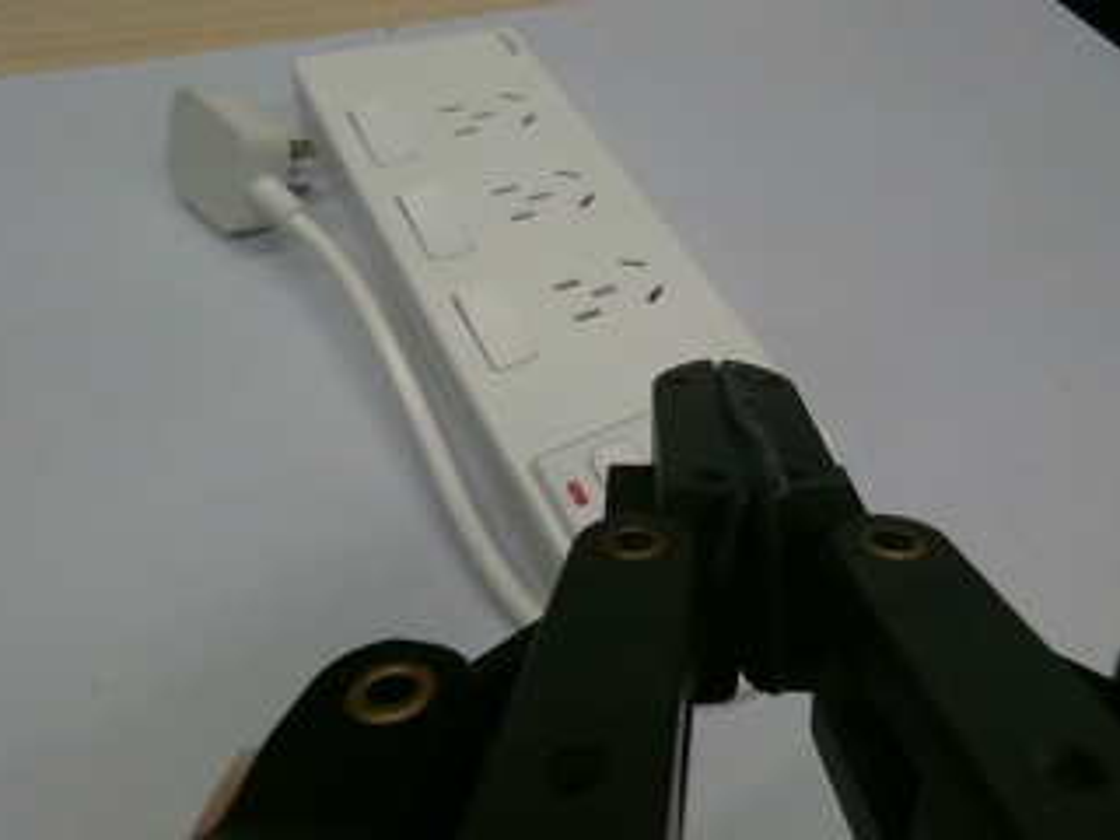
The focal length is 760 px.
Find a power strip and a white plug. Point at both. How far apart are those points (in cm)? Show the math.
Power strip: at (554, 299), depth ≈ 22.3 cm
White plug: at (236, 148), depth ≈ 22.4 cm
Gap in the image plane ≈ 10.5 cm
Depth gap = 22.4 - 22.3 = 0.1 cm
Distance = √(gap in the image plane² + depth gap²) = √(10.5² + 0.1²) = 10.5 cm
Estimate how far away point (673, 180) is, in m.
0.30
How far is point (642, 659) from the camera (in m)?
0.06
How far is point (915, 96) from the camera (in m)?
0.37
